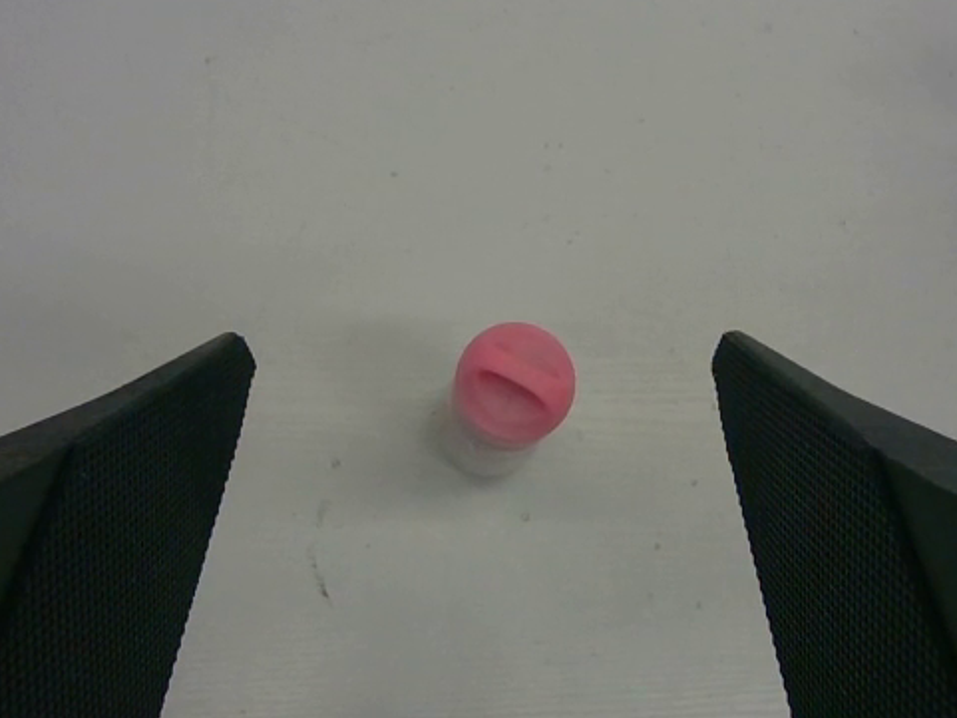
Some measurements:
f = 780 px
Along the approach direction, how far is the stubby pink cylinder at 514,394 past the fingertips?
58 millimeters
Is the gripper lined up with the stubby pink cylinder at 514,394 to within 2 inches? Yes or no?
no
